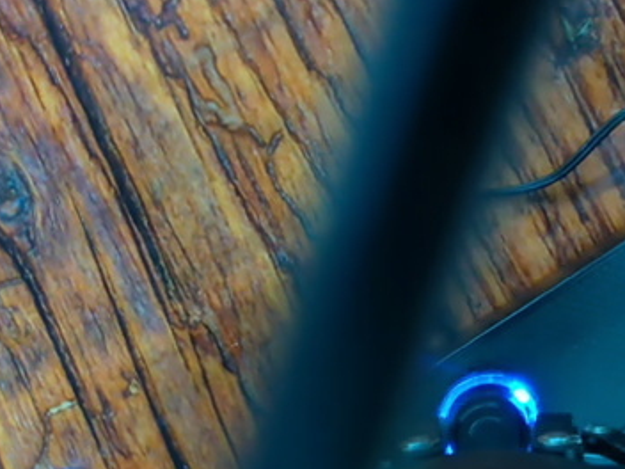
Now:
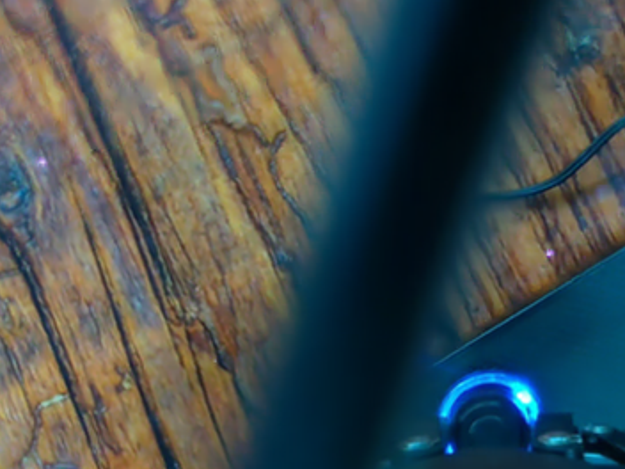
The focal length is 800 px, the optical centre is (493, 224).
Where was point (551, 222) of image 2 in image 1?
[552, 216]
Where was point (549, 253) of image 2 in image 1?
[550, 246]
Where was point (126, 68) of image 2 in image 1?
[121, 71]
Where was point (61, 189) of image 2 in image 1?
[60, 196]
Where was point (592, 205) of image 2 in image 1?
[593, 198]
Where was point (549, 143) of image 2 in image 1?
[548, 134]
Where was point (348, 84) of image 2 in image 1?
[344, 80]
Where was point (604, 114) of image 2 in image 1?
[603, 104]
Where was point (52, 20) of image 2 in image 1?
[45, 24]
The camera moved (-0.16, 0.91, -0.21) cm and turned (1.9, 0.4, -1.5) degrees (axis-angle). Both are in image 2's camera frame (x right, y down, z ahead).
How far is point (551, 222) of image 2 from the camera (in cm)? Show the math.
Same point in image 1: (552, 216)
Lens distortion: small
With the camera's turn undone = (552, 216) rotated by (-1.9, -0.4, 1.5) degrees = (546, 244)
Parallax in y = 244 − 222 = 22 px
Pixels from centre = 244 − 224 = 20 px
Depth = (focal length × move down − pixels from centre × move ahead) ÷ parallax = (800 × 0.91 − 20 × (-0.21)) ÷ 22 = (728 − (-4.2)) ÷ 22 = 732.2 ÷ 22 = 33.3 cm
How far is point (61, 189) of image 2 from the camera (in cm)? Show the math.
Same point in image 1: (60, 196)
Lens distortion: small
With the camera's turn undone = (60, 196) rotated by (-1.9, -0.4, 1.5) degrees = (54, 211)
Parallax in y = 211 − 189 = 22 px
Pixels from centre = 211 − 224 = -13 px
Depth = (focal length × move down − pixels from centre × move ahead) ÷ parallax = (800 × 0.91 − (-13) × (-0.21)) ÷ 22 = (728 − 2.73) ÷ 22 = 725.27 ÷ 22 = 33.0 cm
